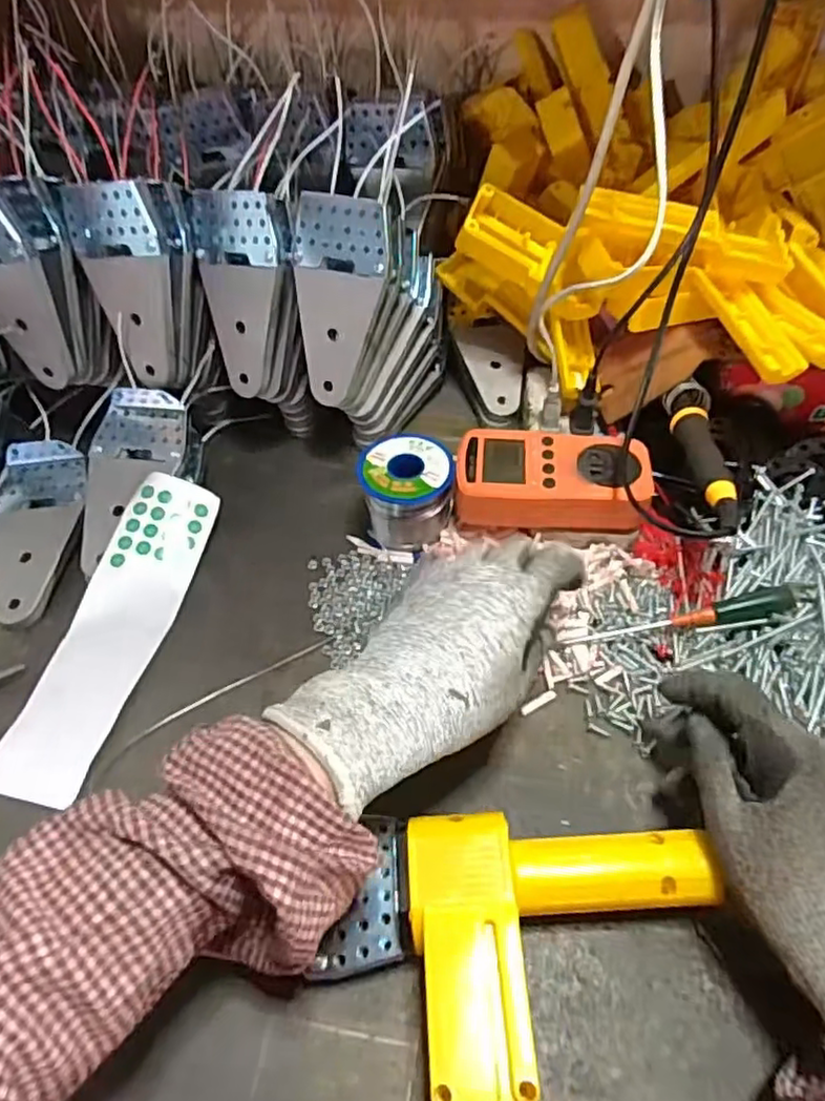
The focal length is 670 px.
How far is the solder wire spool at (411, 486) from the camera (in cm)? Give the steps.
Endpoints: (405, 434), (405, 552)
True span ~ 8.4 cm
Span in pixels = 552 - 434 = 118 px
Depth = focal length * true span / span in pixels = 670 * 8.4 / 118 = 47.7 cm
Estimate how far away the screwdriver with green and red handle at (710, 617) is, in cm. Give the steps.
Endpoints: (558, 643), (810, 593)
True span ~ 16.4 cm
Span in pixels = sqrt((810 - 558)**2 + (643 - 593)**2) = 257 px
Depth = focal length * true span / span in pixels = 670 * 16.4 / 257 = 42.8 cm
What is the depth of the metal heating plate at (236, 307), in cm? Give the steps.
Endpoints: (226, 189), (251, 399)
True span ~ 15.1 cm
Span in pixels = sqrt((251 - 226)**2 + (399 - 189)**2) = 211 px
Depth = focal length * true span / span in pixels = 670 * 15.1 / 211 = 47.9 cm
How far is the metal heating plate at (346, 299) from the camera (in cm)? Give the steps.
Endpoints: (345, 195), (332, 408)
True span ~ 14.9 cm
Span in pixels = sqrt((345 - 332)**2 + (408 - 195)**2) = 213 px
Depth = focal length * true span / span in pixels = 670 * 14.9 / 213 = 46.9 cm
